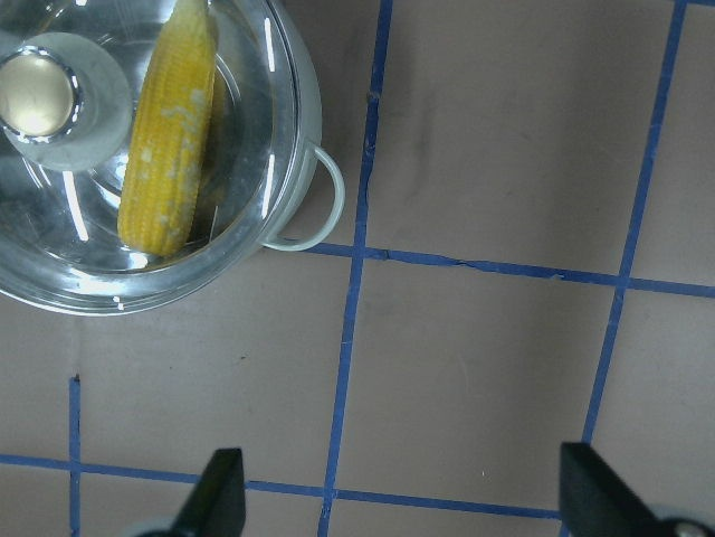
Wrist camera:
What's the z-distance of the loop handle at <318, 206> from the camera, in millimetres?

443 millimetres

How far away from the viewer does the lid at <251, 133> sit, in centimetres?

38.4 centimetres

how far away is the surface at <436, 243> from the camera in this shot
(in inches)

17.8 inches

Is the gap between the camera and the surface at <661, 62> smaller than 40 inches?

yes

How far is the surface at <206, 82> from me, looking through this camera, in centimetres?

35.0 centimetres

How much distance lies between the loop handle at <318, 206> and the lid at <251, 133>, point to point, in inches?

3.4 inches

